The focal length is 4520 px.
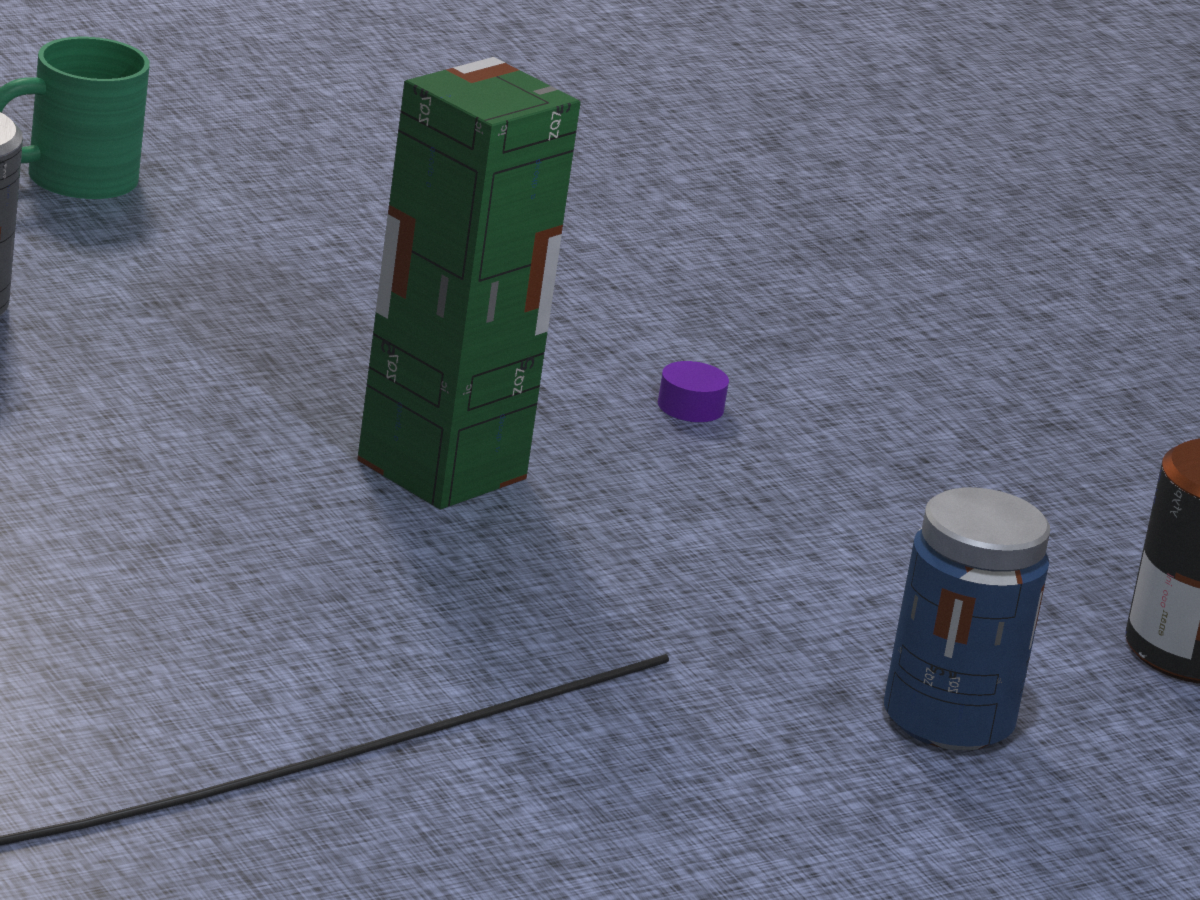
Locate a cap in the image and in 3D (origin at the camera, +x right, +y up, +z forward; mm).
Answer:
(693, 391), at (52, 33, 2519)

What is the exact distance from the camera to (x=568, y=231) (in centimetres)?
273.4

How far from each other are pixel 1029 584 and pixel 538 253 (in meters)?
0.336

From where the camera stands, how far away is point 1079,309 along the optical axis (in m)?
2.733

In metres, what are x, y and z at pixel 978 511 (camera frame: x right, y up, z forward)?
(0.186, -0.030, 2.219)

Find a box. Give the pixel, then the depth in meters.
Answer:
(467, 280), 2.335 meters

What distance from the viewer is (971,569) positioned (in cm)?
219.7

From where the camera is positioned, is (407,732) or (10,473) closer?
(407,732)

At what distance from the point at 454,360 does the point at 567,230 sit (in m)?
0.391

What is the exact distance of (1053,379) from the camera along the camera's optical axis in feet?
8.664

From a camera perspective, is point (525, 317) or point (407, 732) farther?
point (525, 317)

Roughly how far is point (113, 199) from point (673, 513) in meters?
0.457

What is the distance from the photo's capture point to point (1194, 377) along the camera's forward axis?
266.9 cm

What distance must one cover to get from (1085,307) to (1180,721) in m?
0.491

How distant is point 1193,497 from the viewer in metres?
2.294

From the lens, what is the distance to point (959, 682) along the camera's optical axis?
222.0 cm

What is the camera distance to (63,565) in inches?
90.11

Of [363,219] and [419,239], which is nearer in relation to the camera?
[419,239]

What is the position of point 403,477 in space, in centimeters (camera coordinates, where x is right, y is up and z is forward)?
(-10.5, -1.5, 240.9)
